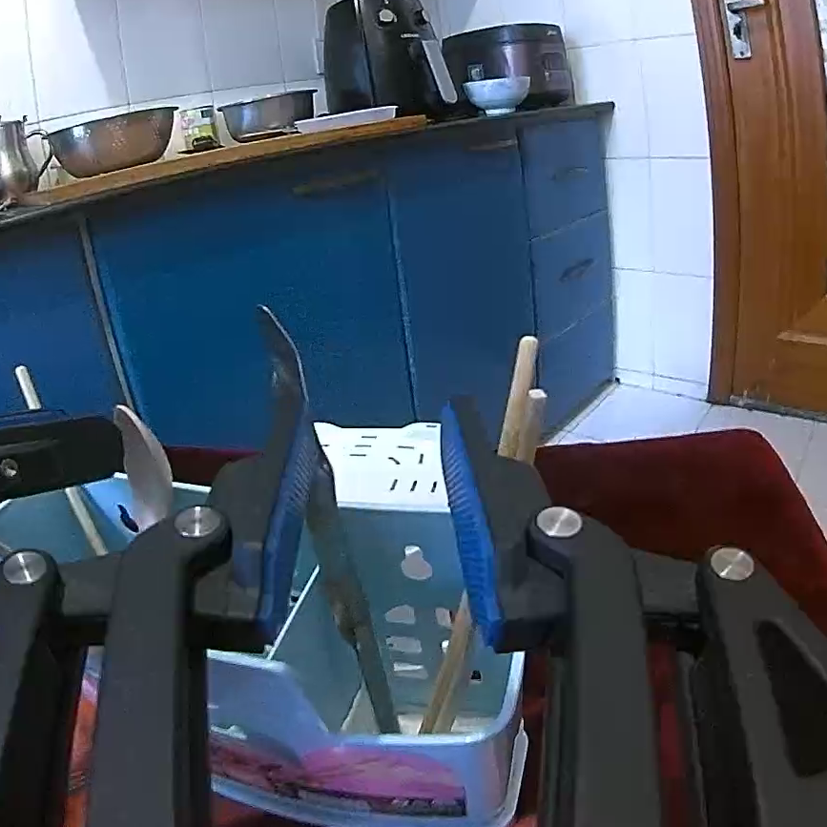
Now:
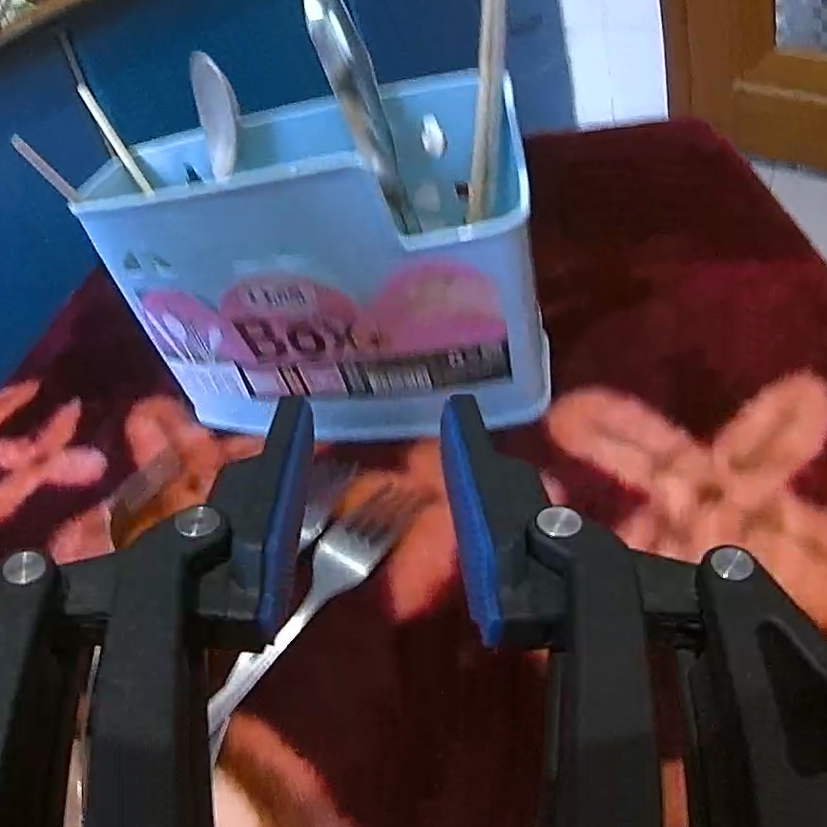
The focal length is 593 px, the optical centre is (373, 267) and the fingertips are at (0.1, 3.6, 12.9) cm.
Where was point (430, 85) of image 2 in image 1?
[419, 509]
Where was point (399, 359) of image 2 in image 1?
[333, 791]
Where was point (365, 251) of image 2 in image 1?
[298, 734]
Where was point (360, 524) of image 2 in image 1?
out of view
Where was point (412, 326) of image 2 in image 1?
[350, 780]
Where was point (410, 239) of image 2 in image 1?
[355, 735]
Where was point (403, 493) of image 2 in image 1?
out of view
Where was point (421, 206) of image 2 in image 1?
[390, 623]
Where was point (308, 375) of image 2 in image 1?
[230, 769]
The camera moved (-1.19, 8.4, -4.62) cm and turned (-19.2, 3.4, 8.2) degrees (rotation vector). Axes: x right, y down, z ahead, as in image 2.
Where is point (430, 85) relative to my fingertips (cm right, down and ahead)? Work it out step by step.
In image 1: (419, 509)
Lens distortion: too large to triangulate
Depth ≈ 23.1 cm
Right of the camera ≈ 2.3 cm
Down from the camera ≈ -7.4 cm
From the fingertips = (right, down, depth) - fingertips = (2.3, -7.4, 23.1) - (0.1, 3.6, 12.9) = (2.2, -11.0, 10.2) cm
Between the fingers? no
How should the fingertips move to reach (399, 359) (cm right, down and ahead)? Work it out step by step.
In image 1: (333, 791)
Lens distortion: too large to triangulate
Depth ≈ 23.5 cm
Right of the camera = (x - centre x) · depth / focal length = (399 - 373) · 23.5 / 593 = 1.0 cm
Down from the camera = (y - centre y) · depth / focal length = (359 - 267) · 23.5 / 593 = 3.6 cm
From the fingertips = (right, down, depth) - fingertips = (1.0, 3.6, 23.5) - (0.1, 3.6, 12.9) = (0.9, 0.0, 10.6) cm
Between the fingers? no
